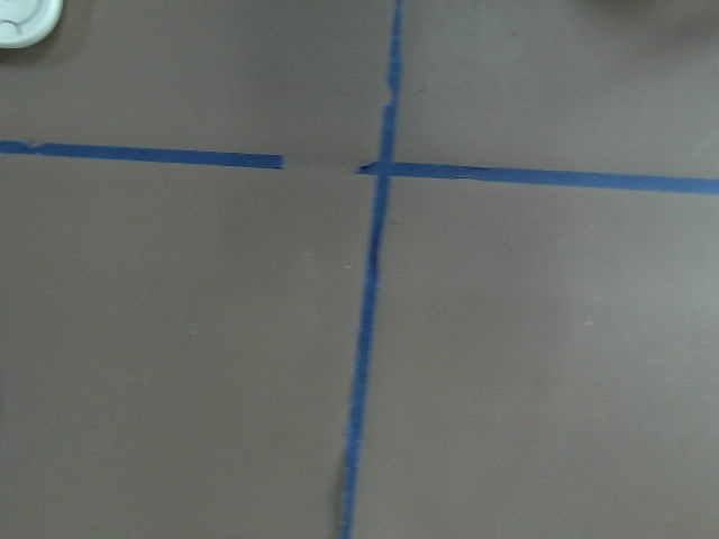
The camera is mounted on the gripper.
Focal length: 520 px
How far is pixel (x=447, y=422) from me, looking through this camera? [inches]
13.4in.

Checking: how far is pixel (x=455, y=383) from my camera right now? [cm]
34.1cm.

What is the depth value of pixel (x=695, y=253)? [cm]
33.6cm.

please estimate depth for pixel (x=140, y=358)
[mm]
362mm.

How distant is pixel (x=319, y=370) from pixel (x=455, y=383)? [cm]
9.1cm.

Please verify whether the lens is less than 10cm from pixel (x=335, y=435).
No.

